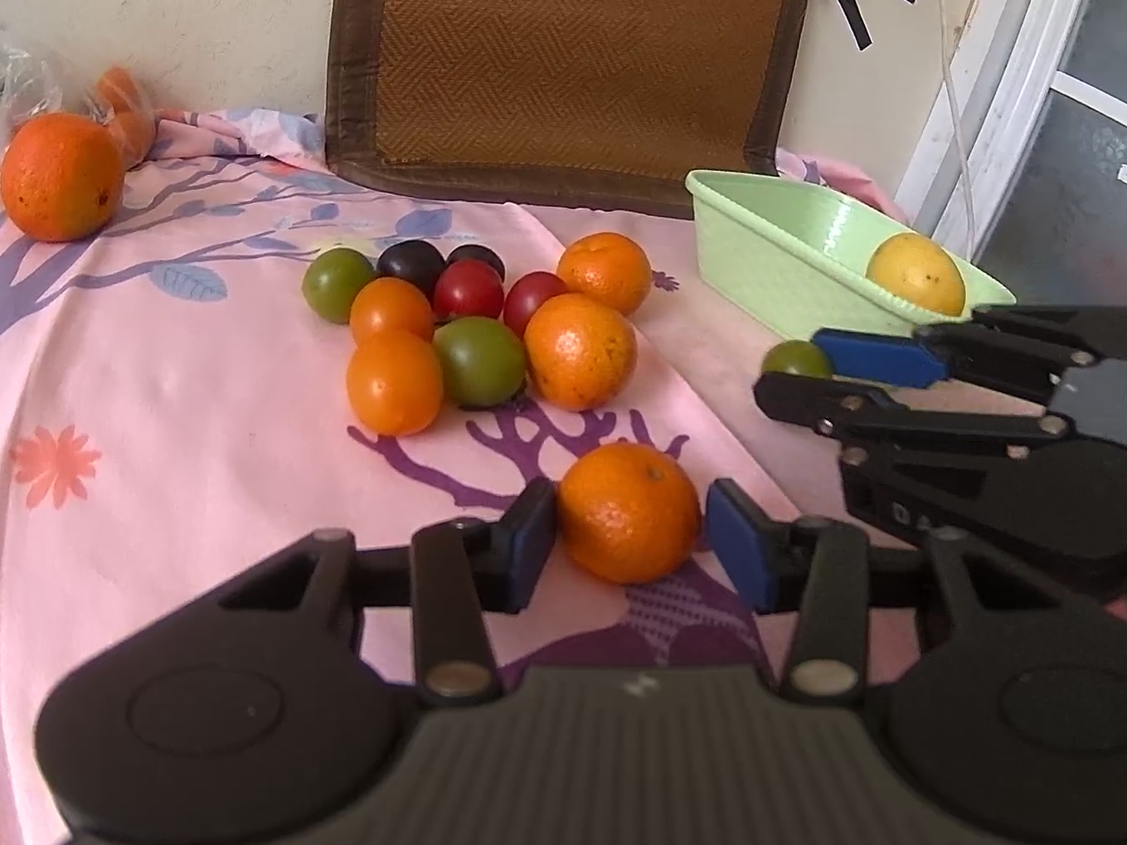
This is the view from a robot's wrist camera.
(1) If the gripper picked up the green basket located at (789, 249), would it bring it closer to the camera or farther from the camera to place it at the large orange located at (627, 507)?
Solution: Closer.
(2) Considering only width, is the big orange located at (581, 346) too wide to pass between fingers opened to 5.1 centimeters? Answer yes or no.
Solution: No.
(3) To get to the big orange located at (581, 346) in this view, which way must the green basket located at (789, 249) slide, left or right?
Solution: Left.
